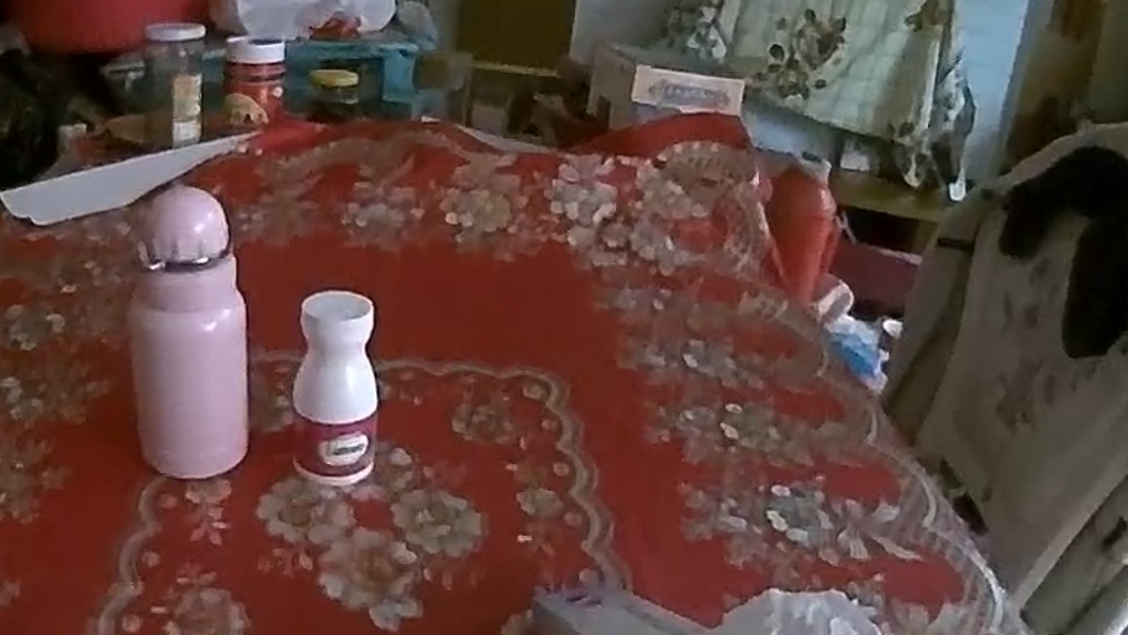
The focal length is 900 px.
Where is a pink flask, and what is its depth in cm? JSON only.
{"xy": [186, 349], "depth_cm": 47.4}
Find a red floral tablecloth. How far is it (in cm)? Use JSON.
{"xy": [477, 305], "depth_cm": 76.2}
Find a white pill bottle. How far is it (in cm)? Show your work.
Pixel: (339, 389)
Endpoints: (334, 291), (334, 486)
Apparent size = 486 - 291 = 195 px
Real size ≈ 11.5 cm
Depth = focal length * real size / apparent size = 900 * 11.5 / 195 = 53.1 cm
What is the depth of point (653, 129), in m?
0.96
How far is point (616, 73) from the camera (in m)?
0.98
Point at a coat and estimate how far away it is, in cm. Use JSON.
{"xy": [1089, 349], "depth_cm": 78.7}
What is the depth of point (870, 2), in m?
2.54
